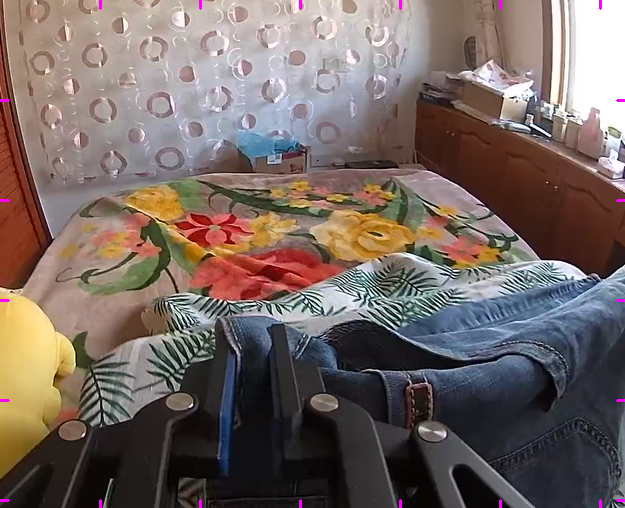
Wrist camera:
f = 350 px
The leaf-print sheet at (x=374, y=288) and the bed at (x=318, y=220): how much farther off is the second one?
0.56 metres
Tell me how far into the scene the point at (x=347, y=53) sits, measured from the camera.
1.72 metres
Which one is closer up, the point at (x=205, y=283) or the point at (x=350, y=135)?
the point at (x=205, y=283)
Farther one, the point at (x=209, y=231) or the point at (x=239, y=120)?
the point at (x=239, y=120)
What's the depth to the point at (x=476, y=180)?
1.70 metres
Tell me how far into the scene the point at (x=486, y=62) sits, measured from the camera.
1.65 metres
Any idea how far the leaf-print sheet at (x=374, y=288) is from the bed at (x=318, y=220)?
0.58 metres
